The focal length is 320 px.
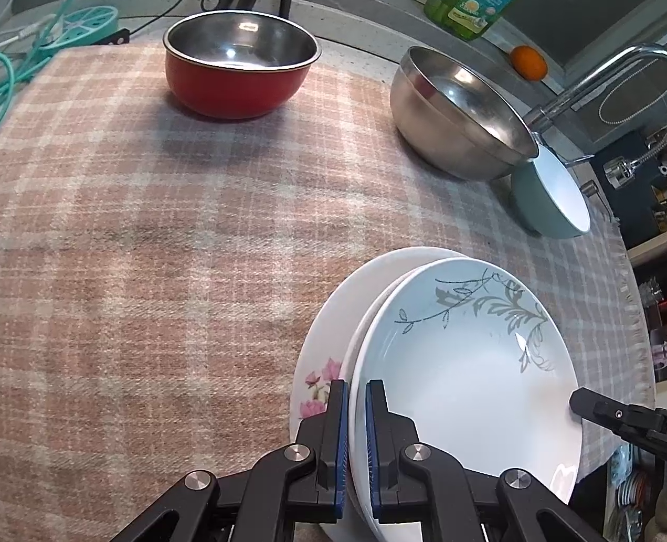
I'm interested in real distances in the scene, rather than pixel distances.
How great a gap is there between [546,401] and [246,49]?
0.343 meters

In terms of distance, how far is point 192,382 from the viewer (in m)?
0.139

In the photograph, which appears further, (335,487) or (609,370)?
(609,370)

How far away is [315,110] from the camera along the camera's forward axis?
9.55 inches

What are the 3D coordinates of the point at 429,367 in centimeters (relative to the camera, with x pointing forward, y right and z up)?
(15.8, 5.0, -5.0)

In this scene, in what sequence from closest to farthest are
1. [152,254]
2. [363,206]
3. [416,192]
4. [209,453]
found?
1. [209,453]
2. [152,254]
3. [363,206]
4. [416,192]

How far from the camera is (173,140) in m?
0.183

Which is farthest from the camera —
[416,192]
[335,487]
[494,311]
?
[416,192]

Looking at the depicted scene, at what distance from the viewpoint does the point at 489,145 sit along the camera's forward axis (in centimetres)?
20.0

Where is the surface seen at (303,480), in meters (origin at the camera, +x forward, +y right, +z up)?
(0.067, -0.008, -0.051)

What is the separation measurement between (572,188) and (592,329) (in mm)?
180

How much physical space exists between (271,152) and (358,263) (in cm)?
9.6

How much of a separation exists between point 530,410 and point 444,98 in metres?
0.219

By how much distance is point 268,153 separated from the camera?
0.673 feet

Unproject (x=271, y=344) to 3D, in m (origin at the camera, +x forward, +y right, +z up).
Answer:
(0.162, -0.033, -0.037)

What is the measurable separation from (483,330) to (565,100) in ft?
1.174

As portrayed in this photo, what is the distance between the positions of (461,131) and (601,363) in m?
0.343

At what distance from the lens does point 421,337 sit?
0.158 meters

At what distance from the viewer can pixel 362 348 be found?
0.379 feet

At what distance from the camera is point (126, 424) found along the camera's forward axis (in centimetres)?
11.8

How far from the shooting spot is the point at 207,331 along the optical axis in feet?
0.497

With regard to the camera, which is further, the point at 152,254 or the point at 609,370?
the point at 609,370
